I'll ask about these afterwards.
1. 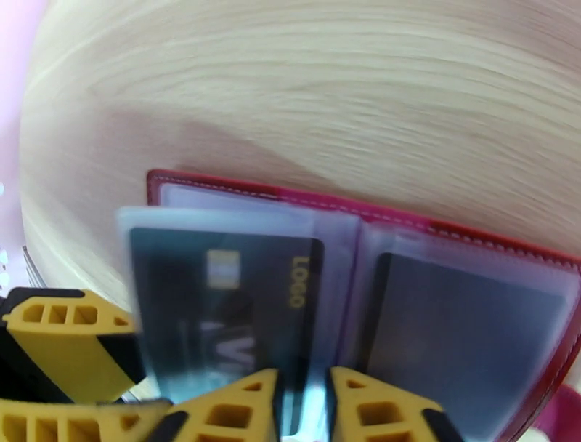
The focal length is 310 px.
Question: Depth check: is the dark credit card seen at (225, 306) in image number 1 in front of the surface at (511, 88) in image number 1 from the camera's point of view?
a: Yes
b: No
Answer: b

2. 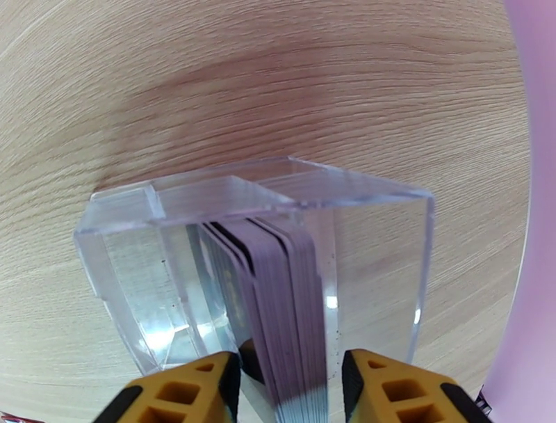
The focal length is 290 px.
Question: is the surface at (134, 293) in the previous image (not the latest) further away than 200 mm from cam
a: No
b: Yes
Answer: a

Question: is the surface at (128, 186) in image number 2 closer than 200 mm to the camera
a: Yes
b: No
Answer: a

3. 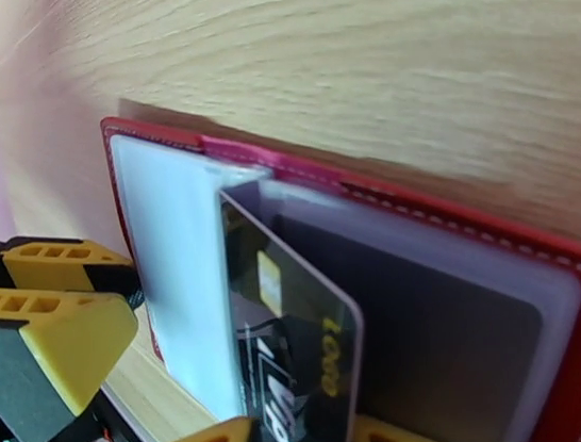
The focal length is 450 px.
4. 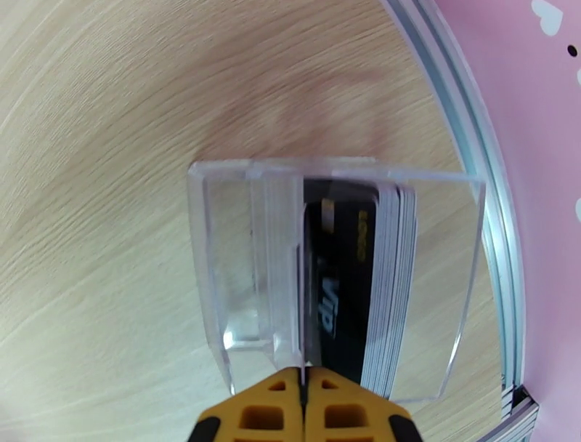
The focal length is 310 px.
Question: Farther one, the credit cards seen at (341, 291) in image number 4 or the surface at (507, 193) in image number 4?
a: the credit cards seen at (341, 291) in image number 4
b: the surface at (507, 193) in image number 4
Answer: b

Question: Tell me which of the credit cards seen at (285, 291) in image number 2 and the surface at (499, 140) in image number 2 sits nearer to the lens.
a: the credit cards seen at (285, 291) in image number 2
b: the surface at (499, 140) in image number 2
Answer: a

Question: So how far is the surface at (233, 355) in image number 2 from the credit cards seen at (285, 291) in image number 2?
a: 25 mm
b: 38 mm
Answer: b

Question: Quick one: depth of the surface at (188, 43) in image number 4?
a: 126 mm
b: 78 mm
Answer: a

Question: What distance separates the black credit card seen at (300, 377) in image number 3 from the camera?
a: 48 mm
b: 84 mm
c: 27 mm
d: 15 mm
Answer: b

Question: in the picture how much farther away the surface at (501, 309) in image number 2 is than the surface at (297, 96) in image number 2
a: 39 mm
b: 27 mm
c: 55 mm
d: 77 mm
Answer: d

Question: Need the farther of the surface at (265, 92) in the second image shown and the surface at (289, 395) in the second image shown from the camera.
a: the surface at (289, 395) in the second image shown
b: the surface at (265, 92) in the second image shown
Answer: b

